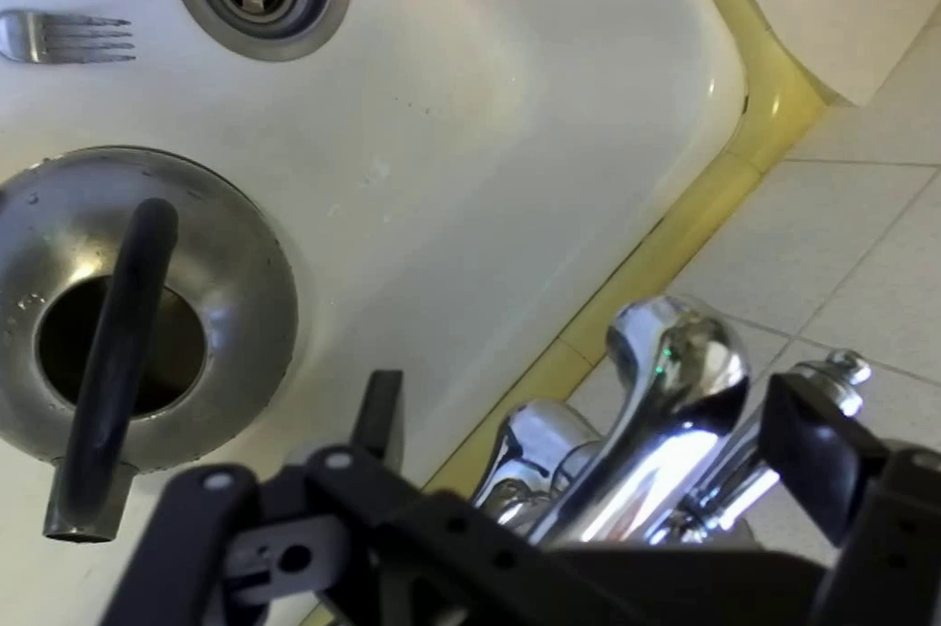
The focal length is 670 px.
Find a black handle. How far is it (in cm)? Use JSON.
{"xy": [115, 367], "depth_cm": 23.3}
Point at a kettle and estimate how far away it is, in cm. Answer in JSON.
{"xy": [118, 306], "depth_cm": 23.9}
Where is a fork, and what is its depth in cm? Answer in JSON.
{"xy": [37, 37], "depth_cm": 37.6}
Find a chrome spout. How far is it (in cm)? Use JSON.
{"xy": [673, 344], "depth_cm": 15.3}
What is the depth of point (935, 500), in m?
0.104
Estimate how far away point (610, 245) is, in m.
0.396
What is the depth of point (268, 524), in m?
0.110
